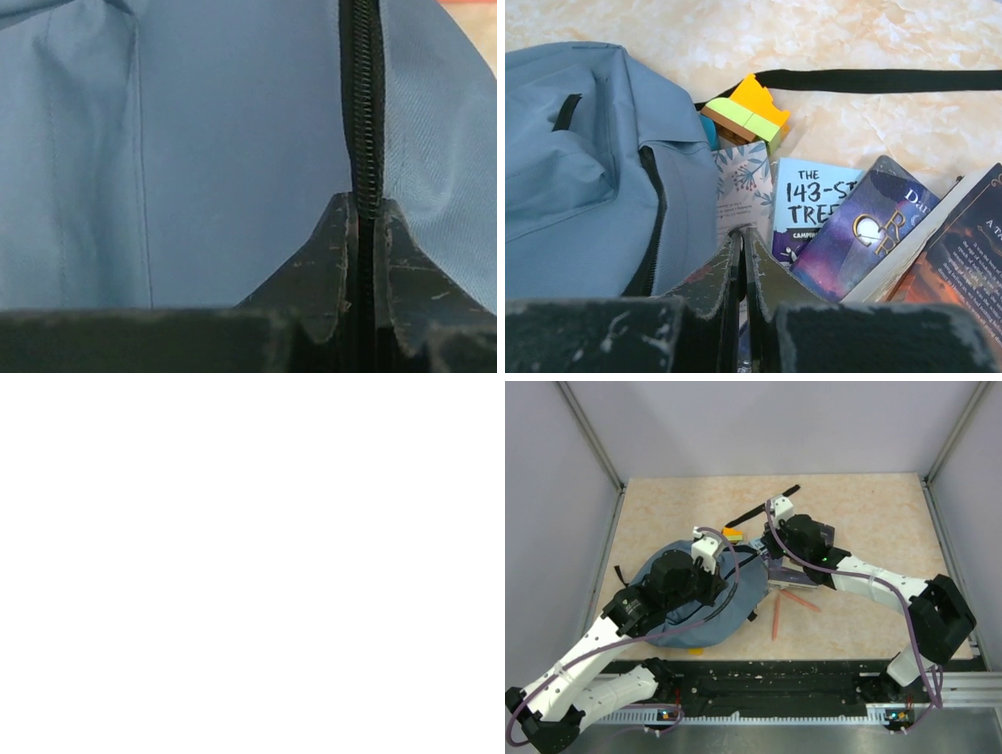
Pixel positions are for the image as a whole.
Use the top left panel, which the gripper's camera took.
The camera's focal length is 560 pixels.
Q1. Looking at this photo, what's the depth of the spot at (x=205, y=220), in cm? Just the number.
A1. 25.0

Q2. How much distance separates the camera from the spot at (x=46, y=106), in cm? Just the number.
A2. 26.4

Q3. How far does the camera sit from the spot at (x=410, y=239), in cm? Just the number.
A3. 10.8

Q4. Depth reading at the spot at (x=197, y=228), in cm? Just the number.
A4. 25.3

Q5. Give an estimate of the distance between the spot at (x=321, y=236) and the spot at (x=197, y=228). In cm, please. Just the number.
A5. 14.6

